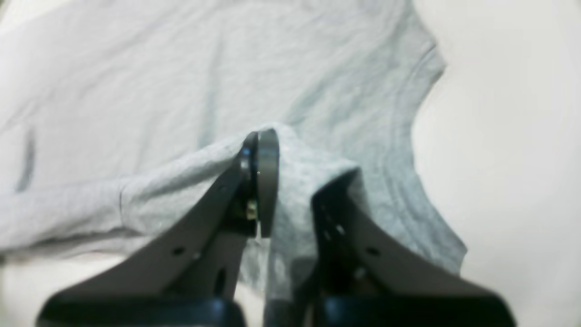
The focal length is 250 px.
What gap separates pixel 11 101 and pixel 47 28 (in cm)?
11.8

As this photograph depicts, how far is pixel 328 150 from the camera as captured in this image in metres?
0.232

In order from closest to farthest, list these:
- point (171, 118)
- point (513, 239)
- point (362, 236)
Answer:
point (362, 236), point (513, 239), point (171, 118)

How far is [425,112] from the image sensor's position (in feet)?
0.723

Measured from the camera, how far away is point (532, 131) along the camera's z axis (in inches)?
7.85

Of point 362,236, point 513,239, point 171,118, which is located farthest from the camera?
point 171,118

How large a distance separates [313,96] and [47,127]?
339 millimetres

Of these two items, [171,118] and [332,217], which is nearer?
[332,217]

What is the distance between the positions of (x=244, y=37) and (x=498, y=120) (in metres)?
0.262

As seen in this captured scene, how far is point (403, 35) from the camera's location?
241 mm

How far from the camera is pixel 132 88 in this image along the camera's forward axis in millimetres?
298

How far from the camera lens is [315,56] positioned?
257 millimetres

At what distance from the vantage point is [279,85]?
0.845ft

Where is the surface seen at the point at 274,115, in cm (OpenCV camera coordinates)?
(-1.7, -4.9, 25.0)

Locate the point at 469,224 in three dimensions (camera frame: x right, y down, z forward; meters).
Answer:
(0.140, 0.048, 0.195)

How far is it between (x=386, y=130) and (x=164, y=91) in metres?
0.245

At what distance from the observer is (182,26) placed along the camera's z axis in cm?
30.9

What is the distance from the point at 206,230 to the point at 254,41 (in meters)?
0.263

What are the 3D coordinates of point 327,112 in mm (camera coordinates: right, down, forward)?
(34, -49, 239)

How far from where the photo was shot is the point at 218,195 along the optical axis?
82 mm

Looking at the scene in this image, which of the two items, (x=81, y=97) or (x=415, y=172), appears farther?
(x=81, y=97)

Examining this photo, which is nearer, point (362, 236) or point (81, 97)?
point (362, 236)

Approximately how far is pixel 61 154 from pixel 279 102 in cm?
27.4
